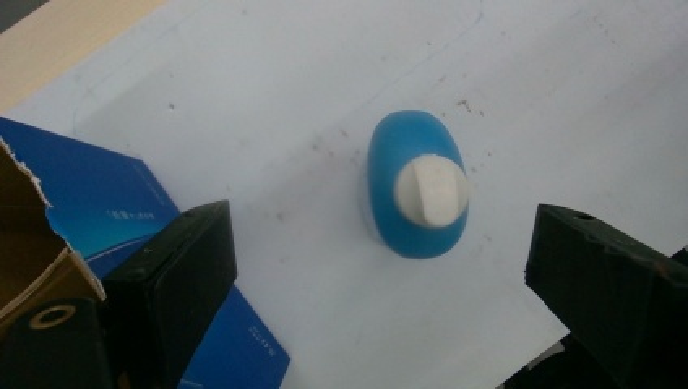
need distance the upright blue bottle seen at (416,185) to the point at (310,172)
My estimate is 8.1 inches.
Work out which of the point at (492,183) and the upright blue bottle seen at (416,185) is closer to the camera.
The upright blue bottle seen at (416,185) is nearer.
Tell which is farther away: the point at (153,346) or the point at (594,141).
The point at (594,141) lies farther out.
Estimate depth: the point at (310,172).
It's 13.7 inches away.
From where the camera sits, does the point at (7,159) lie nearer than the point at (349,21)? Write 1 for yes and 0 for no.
1
